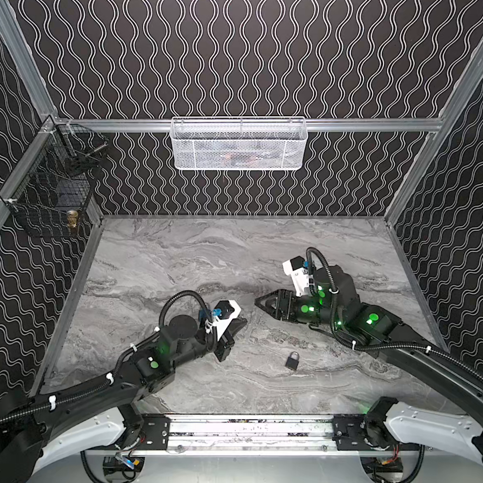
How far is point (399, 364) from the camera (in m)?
0.513
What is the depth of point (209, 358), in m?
0.874
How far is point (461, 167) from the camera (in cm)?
88.4
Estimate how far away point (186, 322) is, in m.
0.609
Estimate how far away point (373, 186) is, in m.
1.145
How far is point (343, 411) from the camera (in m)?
0.796
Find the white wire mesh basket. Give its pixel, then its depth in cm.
(204, 142), 102.8 cm
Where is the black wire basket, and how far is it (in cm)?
(61, 172), 101.2 cm
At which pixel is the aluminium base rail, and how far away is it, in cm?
(256, 435), 76.9 cm
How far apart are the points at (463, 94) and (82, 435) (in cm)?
123.3
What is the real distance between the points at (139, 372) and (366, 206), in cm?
104.8
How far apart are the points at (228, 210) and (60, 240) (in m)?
0.613
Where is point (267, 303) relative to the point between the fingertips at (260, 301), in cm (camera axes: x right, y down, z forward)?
1.9, 0.7, 1.4
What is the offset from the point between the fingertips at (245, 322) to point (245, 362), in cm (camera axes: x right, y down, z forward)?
0.4, 14.0, 11.7
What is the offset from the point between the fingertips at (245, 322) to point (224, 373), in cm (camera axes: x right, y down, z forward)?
-5.2, 16.4, 9.9
